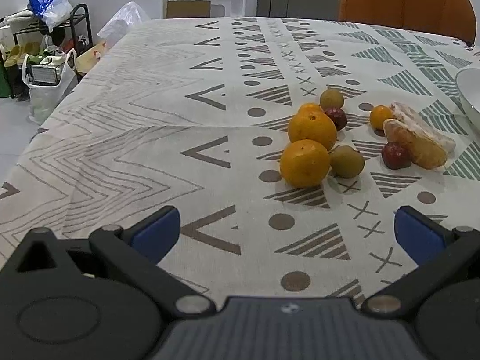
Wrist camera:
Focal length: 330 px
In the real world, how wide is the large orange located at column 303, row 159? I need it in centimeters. Looks like 3.9 centimeters.
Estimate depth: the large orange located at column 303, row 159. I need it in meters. The depth is 0.244 meters.
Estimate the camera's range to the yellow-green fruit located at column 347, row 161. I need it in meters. Around 0.264 meters.
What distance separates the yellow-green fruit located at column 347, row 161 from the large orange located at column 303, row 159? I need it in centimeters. About 4.2 centimeters.
